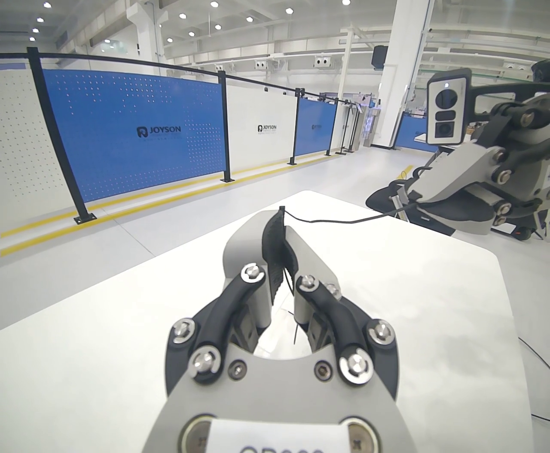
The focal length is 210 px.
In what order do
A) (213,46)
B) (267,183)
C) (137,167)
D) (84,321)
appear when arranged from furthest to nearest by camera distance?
(213,46), (267,183), (137,167), (84,321)

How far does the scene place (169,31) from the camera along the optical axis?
4602mm

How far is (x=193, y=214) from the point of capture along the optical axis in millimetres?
1783

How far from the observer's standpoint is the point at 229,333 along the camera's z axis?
73mm

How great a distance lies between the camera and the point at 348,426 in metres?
0.05

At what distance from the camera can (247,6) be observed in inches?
161.85

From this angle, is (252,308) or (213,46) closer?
(252,308)

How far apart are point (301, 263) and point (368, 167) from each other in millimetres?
3992

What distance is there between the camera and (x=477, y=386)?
8.92 inches

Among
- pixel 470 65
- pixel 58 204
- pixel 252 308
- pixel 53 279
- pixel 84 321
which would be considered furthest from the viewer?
pixel 470 65

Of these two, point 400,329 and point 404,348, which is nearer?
point 404,348

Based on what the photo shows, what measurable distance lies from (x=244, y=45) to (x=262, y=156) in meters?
4.03

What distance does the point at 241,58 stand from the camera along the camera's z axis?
4960 millimetres

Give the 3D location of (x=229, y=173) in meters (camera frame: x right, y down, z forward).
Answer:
(-0.615, -0.655, 2.536)

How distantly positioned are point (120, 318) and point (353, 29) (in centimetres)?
589.2

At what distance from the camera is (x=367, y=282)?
38.2 centimetres

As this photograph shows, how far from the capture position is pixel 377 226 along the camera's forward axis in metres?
0.56

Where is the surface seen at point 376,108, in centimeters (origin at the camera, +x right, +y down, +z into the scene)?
(195.6, -238.7, 405.8)

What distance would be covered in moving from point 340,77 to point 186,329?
6095 mm

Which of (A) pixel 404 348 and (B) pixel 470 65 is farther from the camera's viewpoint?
(B) pixel 470 65

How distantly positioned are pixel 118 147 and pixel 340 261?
192.5 cm

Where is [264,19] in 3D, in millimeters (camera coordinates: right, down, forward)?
(-388, -5029, 4675)

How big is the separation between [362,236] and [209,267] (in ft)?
1.22
